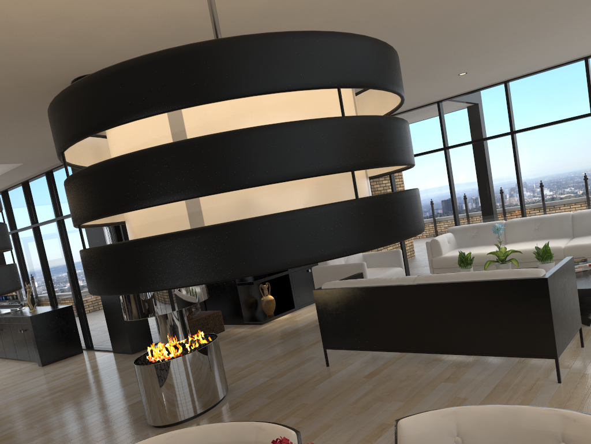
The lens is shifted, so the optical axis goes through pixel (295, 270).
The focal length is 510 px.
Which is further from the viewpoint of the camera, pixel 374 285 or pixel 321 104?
pixel 374 285

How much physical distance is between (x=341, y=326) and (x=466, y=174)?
4198 millimetres

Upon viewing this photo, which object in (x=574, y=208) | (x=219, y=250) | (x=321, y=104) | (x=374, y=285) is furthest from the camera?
(x=574, y=208)

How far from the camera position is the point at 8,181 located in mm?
7805

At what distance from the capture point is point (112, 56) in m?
3.46

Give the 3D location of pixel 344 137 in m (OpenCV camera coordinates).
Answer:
(0.06, -0.16, 0.60)

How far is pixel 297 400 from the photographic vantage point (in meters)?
4.11

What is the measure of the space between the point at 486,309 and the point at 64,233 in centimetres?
630

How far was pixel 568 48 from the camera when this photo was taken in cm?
576

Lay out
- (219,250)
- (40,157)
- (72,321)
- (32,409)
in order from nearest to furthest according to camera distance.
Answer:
(219,250) < (32,409) < (40,157) < (72,321)

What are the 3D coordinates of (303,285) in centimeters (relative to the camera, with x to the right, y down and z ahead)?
(13, 24, 807)

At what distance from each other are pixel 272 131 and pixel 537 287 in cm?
338

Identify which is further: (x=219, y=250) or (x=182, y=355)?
(x=182, y=355)

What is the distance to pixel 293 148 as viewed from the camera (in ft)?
1.88

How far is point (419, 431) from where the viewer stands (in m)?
1.54

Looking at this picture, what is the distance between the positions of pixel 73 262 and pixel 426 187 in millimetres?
5566

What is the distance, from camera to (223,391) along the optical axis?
4.42 m

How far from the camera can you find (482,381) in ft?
12.5

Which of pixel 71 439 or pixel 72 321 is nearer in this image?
pixel 71 439

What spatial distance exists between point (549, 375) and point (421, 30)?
2.85m

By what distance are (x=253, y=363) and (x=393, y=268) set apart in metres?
2.45

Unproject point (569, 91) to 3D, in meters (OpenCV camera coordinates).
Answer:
(3.56, -2.32, 6.60)

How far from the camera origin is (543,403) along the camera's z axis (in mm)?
3263
